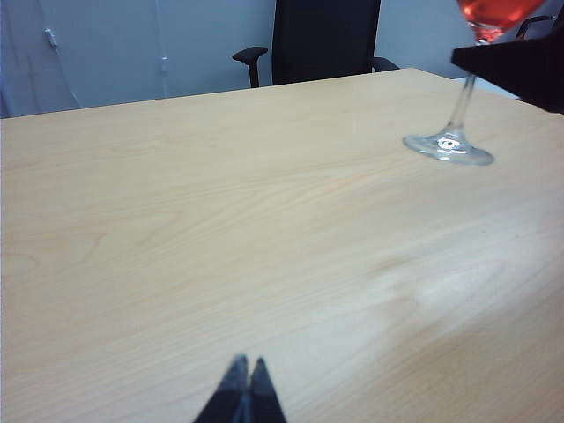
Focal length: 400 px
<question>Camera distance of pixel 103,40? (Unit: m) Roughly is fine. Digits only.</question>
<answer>1.68</answer>
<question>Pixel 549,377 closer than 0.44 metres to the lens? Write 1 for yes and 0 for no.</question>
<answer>1</answer>
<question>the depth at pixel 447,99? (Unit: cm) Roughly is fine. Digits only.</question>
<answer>76</answer>
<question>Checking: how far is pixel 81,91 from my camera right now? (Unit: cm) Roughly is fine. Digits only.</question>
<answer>173</answer>
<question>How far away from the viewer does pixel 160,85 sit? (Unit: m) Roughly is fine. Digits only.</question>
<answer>1.88</answer>
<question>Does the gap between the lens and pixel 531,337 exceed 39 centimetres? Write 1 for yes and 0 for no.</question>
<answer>0</answer>
